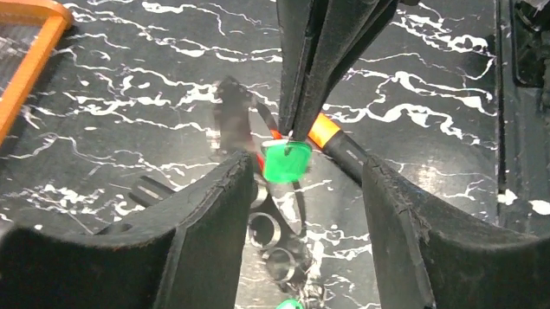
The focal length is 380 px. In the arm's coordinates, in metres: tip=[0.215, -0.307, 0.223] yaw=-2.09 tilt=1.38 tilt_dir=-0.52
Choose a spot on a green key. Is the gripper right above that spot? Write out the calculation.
Green key: pixel (287, 154)
Where the gripper would land: (306, 243)
Gap right in the picture ~ -0.008 m
Gap up in the picture ~ 0.010 m
Picture right, in the arm's axes = (cos(yaw), sin(yaw)) = (cos(-2.09), sin(-2.09)) = (-0.496, -0.868)
Picture up, in the arm's axes = (-sin(yaw), cos(yaw)) = (0.868, -0.496)
Move = gap right * picture right + gap up * picture up = -0.008 * (-0.496, -0.868) + 0.010 * (0.868, -0.496) = (0.013, 0.002) m
Goal = tip + move = (0.215, -0.307) + (0.013, 0.002) = (0.228, -0.305) m
Length of the move = sqrt(0.013**2 + 0.002**2) = 0.013 m
Lined up (within 0.02 m)? 0.013 < 0.02, so yes
